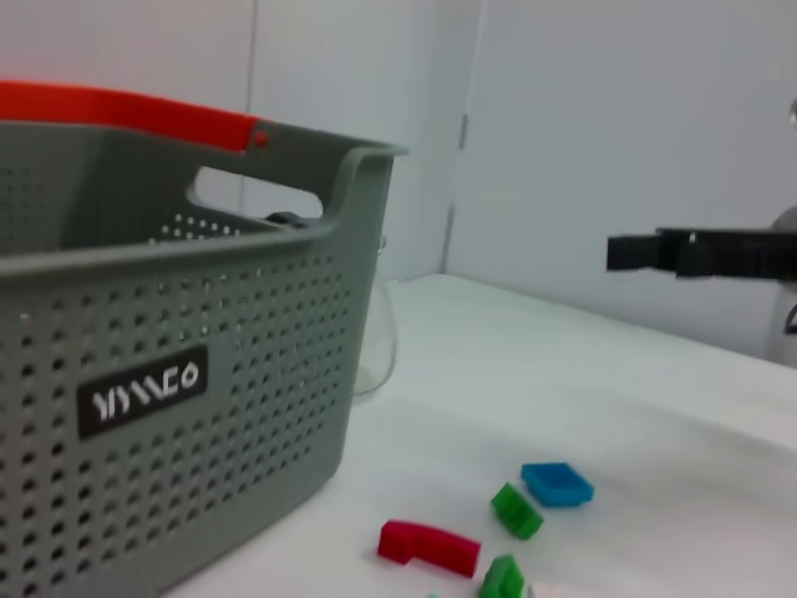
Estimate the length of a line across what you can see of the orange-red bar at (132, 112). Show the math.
Actual size ~ 2.4 cm
Endpoints: (130, 129), (135, 93)
Size in the image = sqrt((135 - 130)**2 + (129 - 93)**2) = 36 px
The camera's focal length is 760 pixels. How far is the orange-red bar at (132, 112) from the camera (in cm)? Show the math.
Distance from the camera = focal length * actual size / size in the image = 760 * 2.4 / 36 = 50.7 cm
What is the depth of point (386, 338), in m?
0.58
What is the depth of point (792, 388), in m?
0.74
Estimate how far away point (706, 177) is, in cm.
84.0
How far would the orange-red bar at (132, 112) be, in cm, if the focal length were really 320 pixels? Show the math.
Distance from the camera = focal length * actual size / size in the image = 320 * 2.4 / 36 = 21.3 cm
